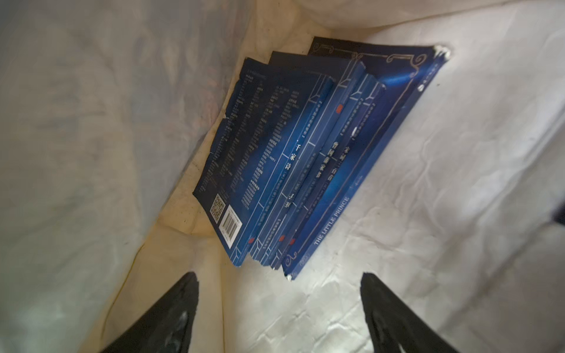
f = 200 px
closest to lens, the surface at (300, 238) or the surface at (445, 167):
the surface at (445, 167)
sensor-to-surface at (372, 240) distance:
0.156 meters
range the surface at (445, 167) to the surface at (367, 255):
0.080 meters
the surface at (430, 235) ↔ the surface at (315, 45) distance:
0.219 meters
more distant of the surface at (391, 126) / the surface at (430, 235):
the surface at (391, 126)
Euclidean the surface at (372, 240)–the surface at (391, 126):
0.084 meters
